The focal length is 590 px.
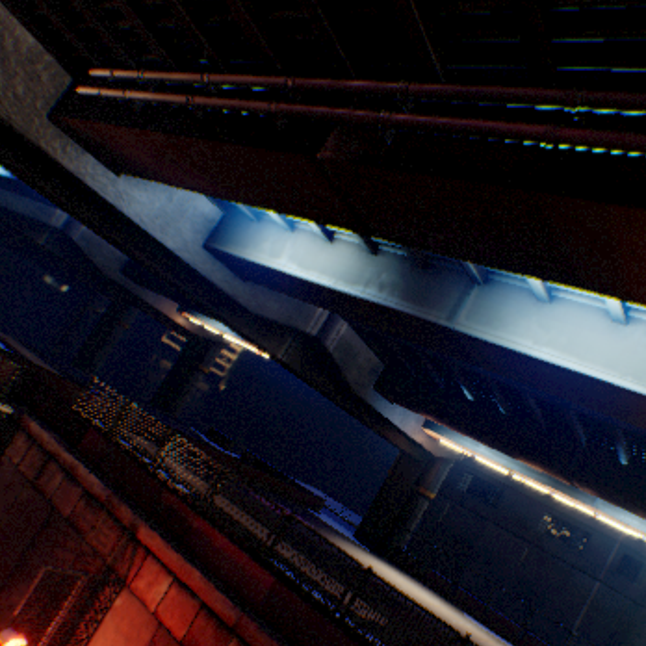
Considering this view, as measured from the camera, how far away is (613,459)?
2025cm

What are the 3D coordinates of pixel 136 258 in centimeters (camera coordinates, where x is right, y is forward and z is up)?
(-611, 2198, 200)

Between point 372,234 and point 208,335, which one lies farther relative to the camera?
point 208,335

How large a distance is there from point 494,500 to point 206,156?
3883 cm

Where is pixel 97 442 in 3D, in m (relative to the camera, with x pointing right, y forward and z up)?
(-6.53, 18.52, -3.65)

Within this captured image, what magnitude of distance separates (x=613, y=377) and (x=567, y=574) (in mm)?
33643

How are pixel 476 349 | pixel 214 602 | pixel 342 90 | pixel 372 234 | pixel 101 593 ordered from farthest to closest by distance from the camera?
pixel 101 593, pixel 476 349, pixel 214 602, pixel 372 234, pixel 342 90

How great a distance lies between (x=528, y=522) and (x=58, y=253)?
127 ft

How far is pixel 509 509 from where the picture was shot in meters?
42.2

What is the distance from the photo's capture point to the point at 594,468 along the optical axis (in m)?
20.5

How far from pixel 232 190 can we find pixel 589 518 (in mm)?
36164

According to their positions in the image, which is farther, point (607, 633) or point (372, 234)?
point (607, 633)

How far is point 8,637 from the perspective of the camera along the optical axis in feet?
41.9

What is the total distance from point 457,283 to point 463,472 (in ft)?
116

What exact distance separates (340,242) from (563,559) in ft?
107

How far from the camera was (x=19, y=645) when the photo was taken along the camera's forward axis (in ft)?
42.1

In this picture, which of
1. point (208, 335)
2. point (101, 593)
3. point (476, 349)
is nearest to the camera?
point (476, 349)

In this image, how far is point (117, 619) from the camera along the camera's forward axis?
14281 millimetres

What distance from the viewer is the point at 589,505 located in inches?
976

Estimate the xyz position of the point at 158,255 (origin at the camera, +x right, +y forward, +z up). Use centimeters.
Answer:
(-535, 2182, 212)

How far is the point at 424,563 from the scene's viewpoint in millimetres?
33182

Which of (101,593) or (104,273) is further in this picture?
(104,273)

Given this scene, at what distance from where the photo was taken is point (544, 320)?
12280mm
